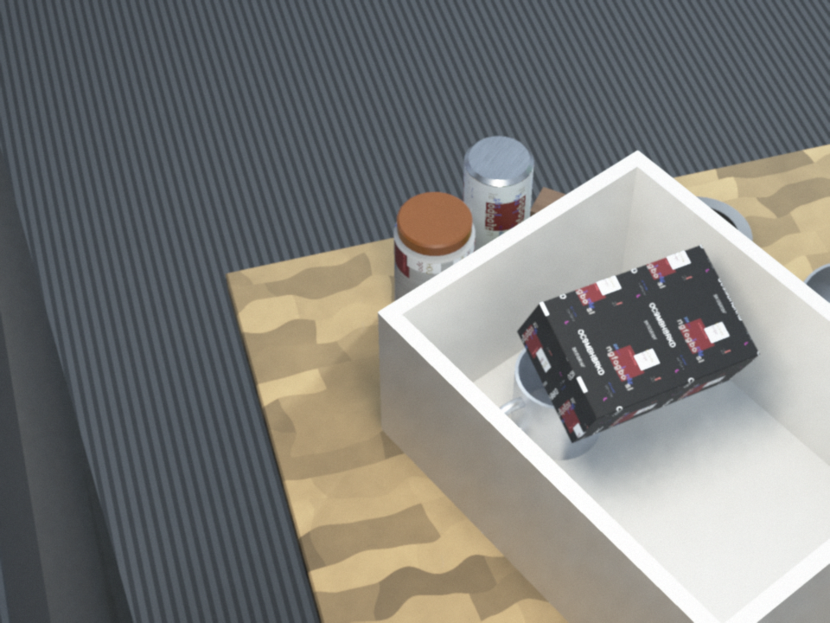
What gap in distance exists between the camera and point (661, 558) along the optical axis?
4.642 feet

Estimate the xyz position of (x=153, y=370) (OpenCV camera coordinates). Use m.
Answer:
(-0.385, 0.087, 2.415)

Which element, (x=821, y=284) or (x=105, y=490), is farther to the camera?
(x=105, y=490)

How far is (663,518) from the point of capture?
1440 mm

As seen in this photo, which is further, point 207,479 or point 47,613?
point 207,479

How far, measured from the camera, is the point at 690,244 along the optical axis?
4.836 ft

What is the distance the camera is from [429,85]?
279.7cm

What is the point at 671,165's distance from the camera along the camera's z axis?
267.6 centimetres

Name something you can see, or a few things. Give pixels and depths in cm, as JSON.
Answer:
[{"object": "can", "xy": [497, 186], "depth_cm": 153.5}]

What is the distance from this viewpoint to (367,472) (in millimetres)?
1475

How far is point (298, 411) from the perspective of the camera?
4.979 feet

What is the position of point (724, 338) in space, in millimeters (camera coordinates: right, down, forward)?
(258, 23, 1369)

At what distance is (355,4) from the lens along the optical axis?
292.9cm

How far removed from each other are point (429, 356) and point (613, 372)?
0.150 metres

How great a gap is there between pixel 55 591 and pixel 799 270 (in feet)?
2.998

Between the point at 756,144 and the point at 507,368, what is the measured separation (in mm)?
1296

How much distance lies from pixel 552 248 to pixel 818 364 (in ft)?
0.831

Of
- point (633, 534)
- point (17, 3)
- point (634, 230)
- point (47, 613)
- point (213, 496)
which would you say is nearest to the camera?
point (47, 613)
